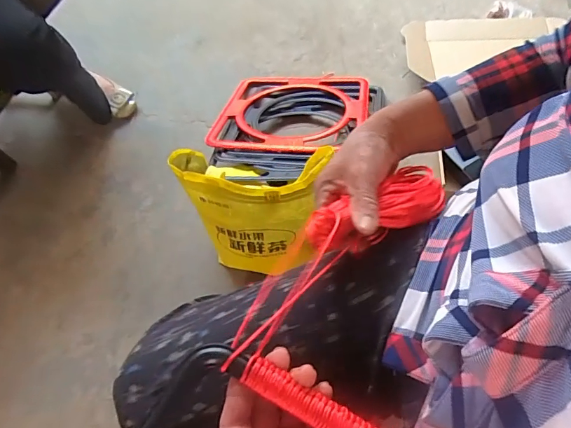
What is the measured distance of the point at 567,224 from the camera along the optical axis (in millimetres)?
211

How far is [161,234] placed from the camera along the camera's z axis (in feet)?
2.913

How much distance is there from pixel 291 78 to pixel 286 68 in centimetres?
5.5

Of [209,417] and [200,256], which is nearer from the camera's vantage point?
[209,417]

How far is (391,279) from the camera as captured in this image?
0.364 m

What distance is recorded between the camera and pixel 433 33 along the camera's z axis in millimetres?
1035

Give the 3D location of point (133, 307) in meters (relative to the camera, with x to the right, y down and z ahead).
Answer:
(-0.290, 0.178, 0.831)

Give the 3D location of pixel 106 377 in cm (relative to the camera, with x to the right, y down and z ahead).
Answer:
(-31.5, 29.1, 77.8)

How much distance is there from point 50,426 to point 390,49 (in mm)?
1068

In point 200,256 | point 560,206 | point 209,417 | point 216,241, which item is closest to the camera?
point 560,206

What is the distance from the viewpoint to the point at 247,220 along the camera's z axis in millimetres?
669

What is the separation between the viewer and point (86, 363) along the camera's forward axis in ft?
2.588

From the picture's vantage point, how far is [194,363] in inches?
12.23

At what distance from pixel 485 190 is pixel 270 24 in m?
1.030

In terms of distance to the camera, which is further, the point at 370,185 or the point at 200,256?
the point at 200,256

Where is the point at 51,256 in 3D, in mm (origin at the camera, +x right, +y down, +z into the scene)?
(-467, 82, 878)

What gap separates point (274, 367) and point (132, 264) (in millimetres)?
633

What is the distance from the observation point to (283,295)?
1.312 feet

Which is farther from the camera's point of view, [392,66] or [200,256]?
[392,66]

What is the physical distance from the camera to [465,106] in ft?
1.254

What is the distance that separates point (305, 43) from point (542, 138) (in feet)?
3.131

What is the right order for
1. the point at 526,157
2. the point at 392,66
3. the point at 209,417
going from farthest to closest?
the point at 392,66, the point at 209,417, the point at 526,157

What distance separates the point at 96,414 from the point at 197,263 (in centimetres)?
30.0
